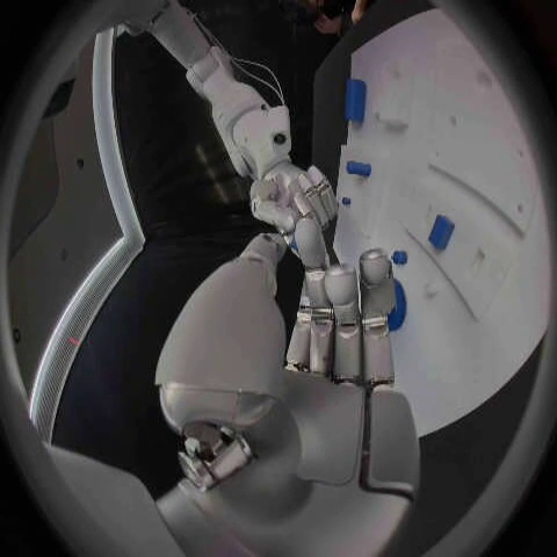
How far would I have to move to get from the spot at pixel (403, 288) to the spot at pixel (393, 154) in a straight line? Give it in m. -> 0.144 metres
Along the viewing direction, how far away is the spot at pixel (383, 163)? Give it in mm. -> 175 millimetres
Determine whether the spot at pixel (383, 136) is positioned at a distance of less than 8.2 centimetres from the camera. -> no
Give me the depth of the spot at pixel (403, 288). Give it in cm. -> 16.6 centimetres
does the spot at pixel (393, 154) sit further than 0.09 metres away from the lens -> yes
